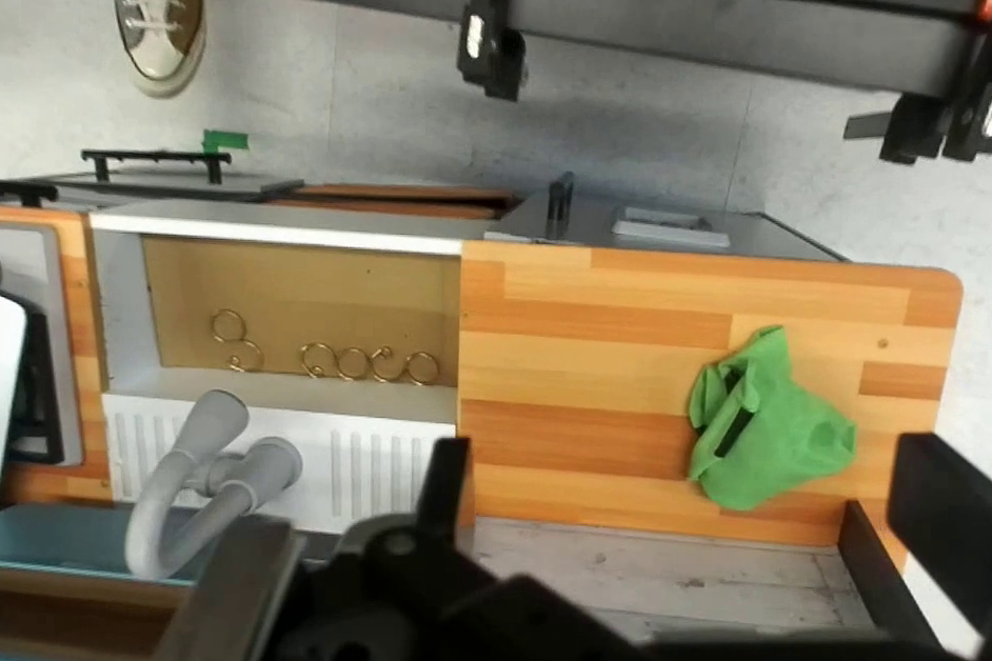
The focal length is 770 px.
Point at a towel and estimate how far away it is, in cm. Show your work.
Pixel: (782, 440)
Opposite edges: (713, 362), (796, 487)
Apparent size = √((796 − 713)² + (487 − 362)²) = 150 px
Physical size ≈ 12.8 cm
Depth = focal length × physical size ÷ apparent size = 770 × 12.8 ÷ 150 = 65.7 cm
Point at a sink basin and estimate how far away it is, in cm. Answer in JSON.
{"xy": [306, 306], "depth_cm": 76.0}
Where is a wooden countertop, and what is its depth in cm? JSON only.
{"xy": [581, 379], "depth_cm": 66.0}
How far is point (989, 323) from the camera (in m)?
1.255
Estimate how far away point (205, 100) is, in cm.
123.7
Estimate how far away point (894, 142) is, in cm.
51.1
